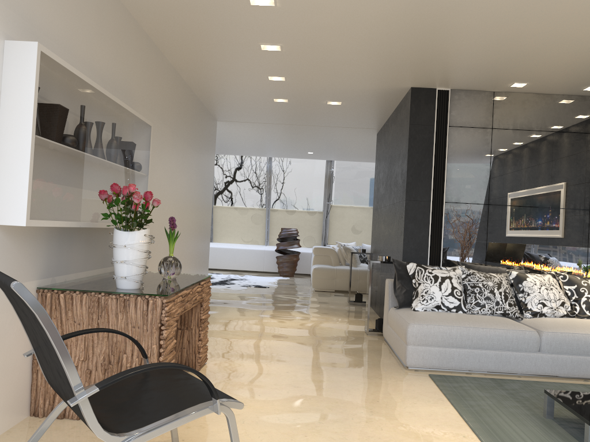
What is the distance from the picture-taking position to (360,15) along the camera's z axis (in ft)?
13.3

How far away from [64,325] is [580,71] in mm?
5111

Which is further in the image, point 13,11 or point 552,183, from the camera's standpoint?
point 552,183

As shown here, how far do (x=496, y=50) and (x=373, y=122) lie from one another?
3.30m

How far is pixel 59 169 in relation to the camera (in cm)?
284

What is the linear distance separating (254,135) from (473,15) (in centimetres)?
596

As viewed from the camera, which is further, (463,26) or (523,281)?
(523,281)

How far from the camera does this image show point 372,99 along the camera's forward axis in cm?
652

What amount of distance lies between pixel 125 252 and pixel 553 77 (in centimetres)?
463

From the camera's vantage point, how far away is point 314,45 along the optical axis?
4.75m

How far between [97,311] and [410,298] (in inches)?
127

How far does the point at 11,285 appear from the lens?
1626 millimetres

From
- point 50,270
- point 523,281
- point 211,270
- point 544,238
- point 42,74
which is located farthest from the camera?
point 211,270

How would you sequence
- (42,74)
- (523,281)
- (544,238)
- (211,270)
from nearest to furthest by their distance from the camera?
(42,74) < (523,281) < (544,238) < (211,270)

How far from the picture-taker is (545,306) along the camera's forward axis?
4995 millimetres

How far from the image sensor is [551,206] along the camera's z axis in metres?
5.83

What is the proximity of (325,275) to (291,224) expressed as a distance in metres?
3.98

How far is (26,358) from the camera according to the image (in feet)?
9.59

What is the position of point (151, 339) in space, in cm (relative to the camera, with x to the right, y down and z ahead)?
(-83, 69, 297)

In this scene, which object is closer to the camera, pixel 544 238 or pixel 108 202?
pixel 108 202

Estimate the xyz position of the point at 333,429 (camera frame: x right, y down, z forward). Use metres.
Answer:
(0.23, 1.24, 3.04)

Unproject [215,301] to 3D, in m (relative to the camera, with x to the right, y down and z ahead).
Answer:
(-1.23, 1.26, 7.92)

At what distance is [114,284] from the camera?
3.34 meters
